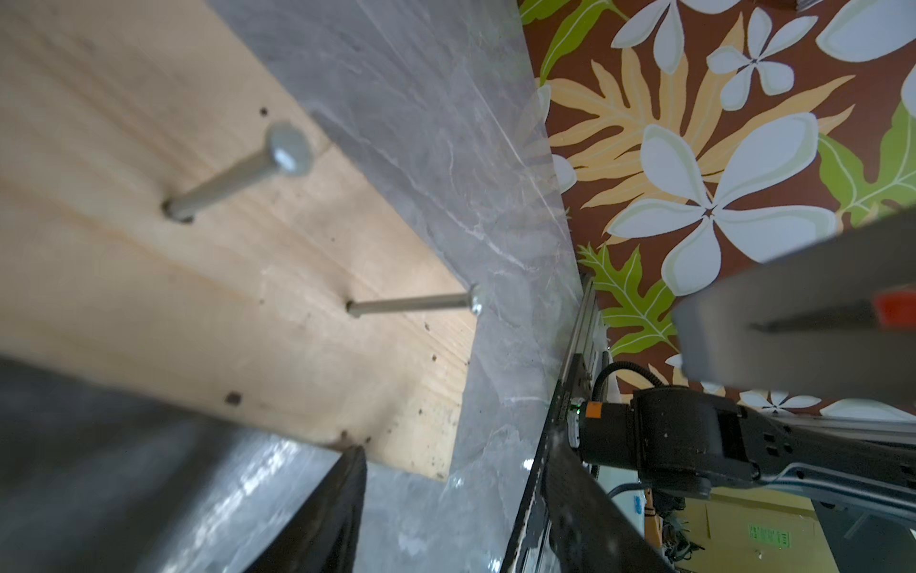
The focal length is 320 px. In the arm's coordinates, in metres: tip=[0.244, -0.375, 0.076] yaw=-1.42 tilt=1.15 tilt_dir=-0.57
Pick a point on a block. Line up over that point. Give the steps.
Block: at (148, 278)
Where the gripper would land: (322, 443)
Offset right in the picture ≈ -0.068 m
Offset up in the picture ≈ 0.045 m
Picture right, in the arm's axes = (cos(yaw), sin(yaw)) = (cos(-1.42), sin(-1.42)) = (0.150, -0.989)
Picture up, in the arm's axes = (-sin(yaw), cos(yaw)) = (0.989, 0.150)
Move = offset right * picture right + offset up * picture up = -0.068 * (0.150, -0.989) + 0.045 * (0.989, 0.150) = (0.034, 0.074) m
Goal = tip + move = (0.244, -0.375) + (0.034, 0.074) = (0.278, -0.301) m
Distance to move = sqrt(0.034^2 + 0.074^2) = 0.081 m
Lined up to begin with (within 0.02 m)? 0.081 >= 0.02, so no
